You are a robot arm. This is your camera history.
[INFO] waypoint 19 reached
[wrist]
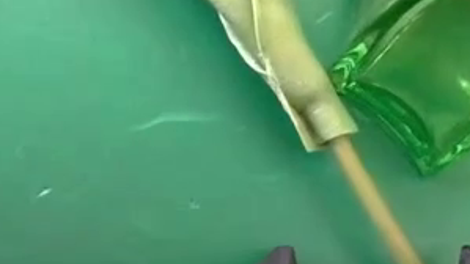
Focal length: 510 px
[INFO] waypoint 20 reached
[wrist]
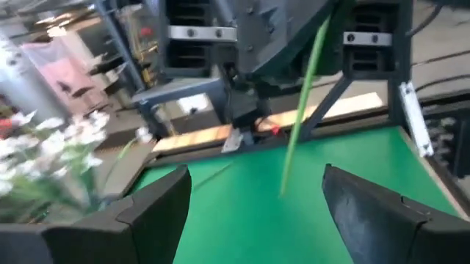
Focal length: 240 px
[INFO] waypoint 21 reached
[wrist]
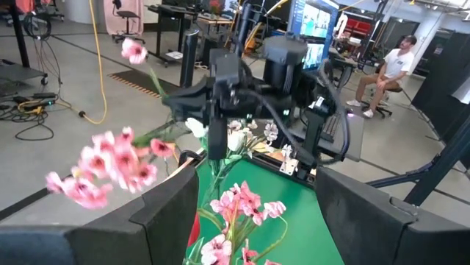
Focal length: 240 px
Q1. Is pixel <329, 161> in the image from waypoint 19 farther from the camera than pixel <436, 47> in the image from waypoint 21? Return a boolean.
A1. false

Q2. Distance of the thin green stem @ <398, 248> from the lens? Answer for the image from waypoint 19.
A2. roughly 107 mm

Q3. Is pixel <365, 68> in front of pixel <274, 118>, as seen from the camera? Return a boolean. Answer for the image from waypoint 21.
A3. false

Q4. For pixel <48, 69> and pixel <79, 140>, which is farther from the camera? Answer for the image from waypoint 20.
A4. pixel <48, 69>

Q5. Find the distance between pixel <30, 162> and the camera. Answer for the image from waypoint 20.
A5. roughly 364 mm

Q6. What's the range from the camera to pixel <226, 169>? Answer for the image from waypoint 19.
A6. roughly 112 mm

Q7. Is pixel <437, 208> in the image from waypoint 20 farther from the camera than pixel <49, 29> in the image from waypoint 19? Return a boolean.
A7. true

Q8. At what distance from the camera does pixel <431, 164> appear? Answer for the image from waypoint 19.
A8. roughly 112 mm

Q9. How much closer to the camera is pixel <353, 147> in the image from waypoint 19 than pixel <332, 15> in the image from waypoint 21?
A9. 1254 mm

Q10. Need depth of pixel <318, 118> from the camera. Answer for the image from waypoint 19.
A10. roughly 108 mm

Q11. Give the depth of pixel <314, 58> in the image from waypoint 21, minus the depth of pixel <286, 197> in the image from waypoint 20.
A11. 867 mm

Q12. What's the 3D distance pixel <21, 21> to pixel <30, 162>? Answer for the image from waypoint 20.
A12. roughly 5902 mm

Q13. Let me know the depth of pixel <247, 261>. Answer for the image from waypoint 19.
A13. roughly 107 mm

